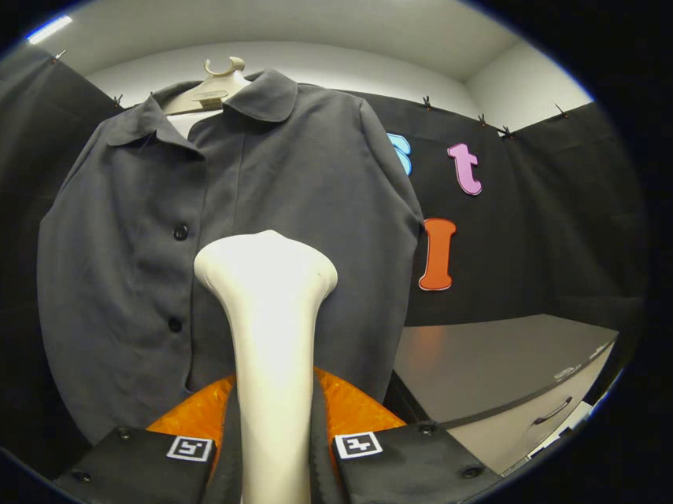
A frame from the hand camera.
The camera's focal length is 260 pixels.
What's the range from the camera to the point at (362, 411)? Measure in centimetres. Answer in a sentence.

From the viewpoint of this photo, the point at (362, 411) is 8.7 centimetres away.

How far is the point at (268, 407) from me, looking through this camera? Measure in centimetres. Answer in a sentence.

Relative to the camera, the point at (268, 407) sits at a depth of 8.6 centimetres.

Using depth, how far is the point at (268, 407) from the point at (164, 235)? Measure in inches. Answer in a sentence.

A straight line from the point at (268, 407) to the point at (164, 235) would be 8.4 inches long.

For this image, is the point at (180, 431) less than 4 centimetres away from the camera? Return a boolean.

False

